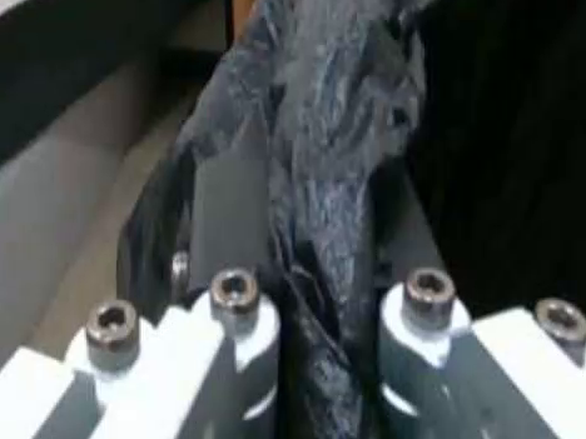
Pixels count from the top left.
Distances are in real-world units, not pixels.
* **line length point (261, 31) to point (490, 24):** 6.4 cm
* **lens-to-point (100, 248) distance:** 80.5 cm
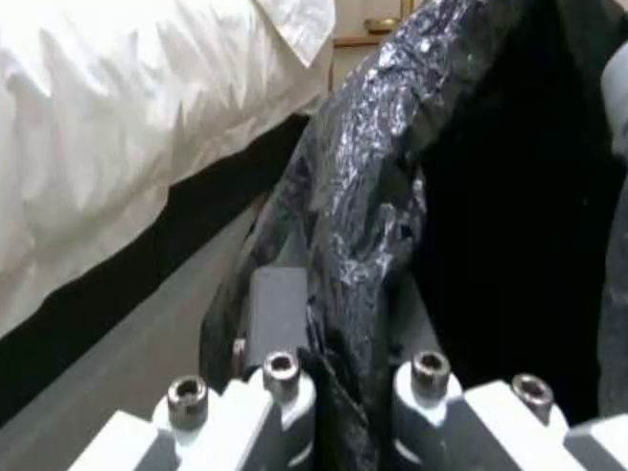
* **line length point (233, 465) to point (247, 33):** 88.9 cm
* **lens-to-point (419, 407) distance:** 8.8 cm
